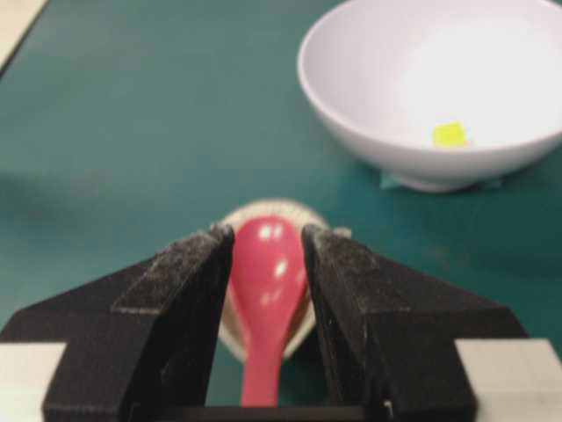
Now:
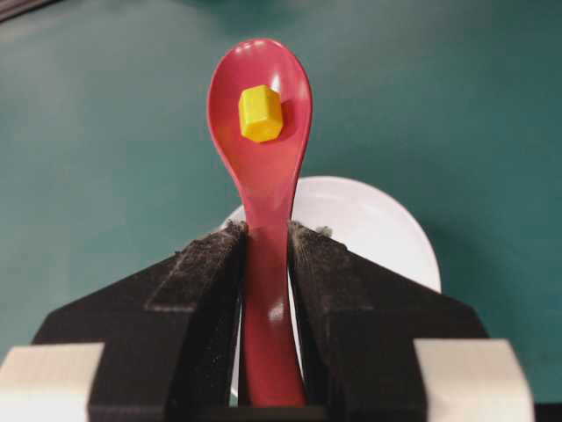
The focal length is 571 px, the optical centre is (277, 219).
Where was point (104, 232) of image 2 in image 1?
[197, 51]
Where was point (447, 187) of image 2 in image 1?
out of view
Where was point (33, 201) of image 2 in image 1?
[131, 22]
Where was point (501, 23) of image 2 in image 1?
out of view
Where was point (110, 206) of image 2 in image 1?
[211, 35]
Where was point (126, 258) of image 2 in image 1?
[216, 72]
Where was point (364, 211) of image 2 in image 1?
[510, 33]
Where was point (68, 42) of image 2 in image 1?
out of view
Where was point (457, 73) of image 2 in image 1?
out of view
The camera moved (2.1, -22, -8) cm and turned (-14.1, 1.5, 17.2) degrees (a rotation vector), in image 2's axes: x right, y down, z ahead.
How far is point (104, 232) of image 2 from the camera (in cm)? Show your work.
Match in image 1: (197, 51)
Lens distortion: small
Corrected for the turn = (197, 51) rotated by (14.1, -1.5, -17.2) degrees = (99, -77)
Shift in y = -77 - 232 = -309 px
Pixels from centre = -77 - 219 = -296 px
Depth = (focal length × move down - pixels from centre × move ahead) / shift = (571 × (-22) - (-296) × (-8)) / (-309) = (-12562 - 2368) / (-309) = -14930 / (-309) = 48.3 cm
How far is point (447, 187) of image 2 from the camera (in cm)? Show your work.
Match in image 1: out of view, so can't triangulate
Estimated depth ≈ 42.1 cm
